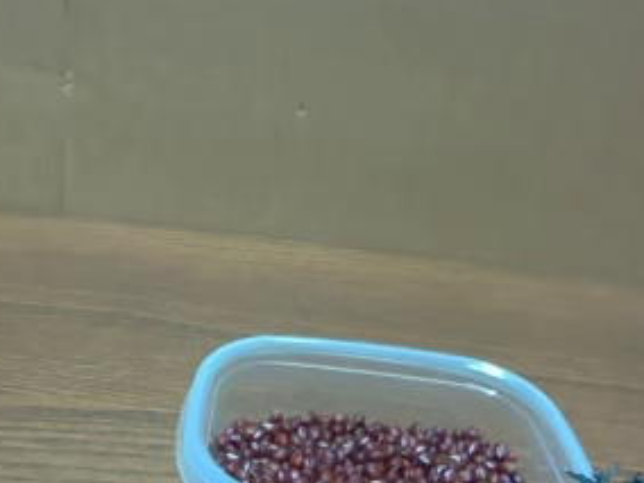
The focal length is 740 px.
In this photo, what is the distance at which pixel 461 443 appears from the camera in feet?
1.139

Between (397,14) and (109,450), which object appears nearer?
(109,450)

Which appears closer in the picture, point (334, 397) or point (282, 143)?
point (334, 397)

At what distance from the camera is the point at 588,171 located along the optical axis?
61.8 centimetres

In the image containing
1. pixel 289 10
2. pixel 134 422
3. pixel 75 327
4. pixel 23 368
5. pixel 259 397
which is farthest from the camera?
pixel 289 10

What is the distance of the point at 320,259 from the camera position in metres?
0.612

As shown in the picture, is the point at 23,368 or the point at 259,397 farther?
the point at 23,368

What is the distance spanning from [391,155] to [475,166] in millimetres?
67

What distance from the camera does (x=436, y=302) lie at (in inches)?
22.38

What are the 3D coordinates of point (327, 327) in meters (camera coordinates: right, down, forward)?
(0.002, 0.059, 0.512)

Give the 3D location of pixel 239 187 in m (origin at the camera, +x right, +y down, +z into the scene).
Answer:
(-0.071, -0.046, 0.619)

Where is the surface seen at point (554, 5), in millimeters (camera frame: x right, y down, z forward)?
(166, -171, 566)

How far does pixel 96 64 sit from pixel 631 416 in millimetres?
453

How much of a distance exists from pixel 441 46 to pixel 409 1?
0.138 feet

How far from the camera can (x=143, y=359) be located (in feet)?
1.455

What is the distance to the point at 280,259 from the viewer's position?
23.68 inches

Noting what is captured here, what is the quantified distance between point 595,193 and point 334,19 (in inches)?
9.92

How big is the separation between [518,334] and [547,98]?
18.6cm

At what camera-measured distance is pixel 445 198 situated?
62.6cm

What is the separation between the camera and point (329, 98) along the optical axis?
590mm

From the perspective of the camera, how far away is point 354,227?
635 millimetres

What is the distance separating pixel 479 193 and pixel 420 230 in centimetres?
5.5

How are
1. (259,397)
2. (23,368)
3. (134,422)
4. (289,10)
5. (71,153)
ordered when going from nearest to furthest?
1. (259,397)
2. (134,422)
3. (23,368)
4. (289,10)
5. (71,153)
